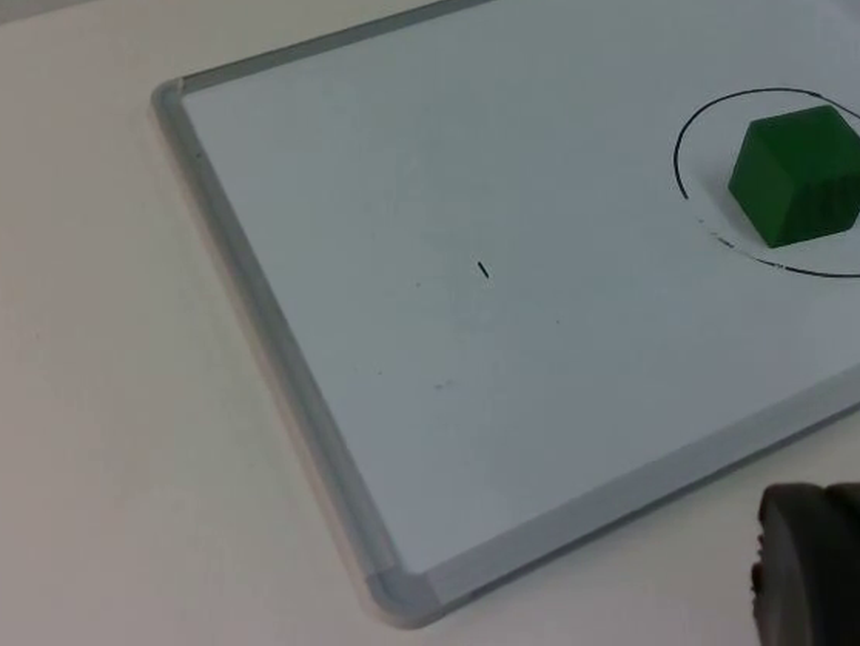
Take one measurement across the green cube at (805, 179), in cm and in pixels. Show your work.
Actual size ~ 6.9 cm
Edges: (790, 112), (819, 237)
Size in the image = sqrt((819 - 790)**2 + (237 - 112)**2) = 128 px
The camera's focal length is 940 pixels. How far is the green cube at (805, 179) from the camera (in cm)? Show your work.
Distance = focal length * actual size / size in the image = 940 * 6.9 / 128 = 50.7 cm
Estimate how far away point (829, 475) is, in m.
0.428
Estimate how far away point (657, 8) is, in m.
0.661
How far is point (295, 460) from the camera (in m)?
0.437
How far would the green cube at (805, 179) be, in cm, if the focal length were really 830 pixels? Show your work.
Distance = focal length * actual size / size in the image = 830 * 6.9 / 128 = 44.7 cm
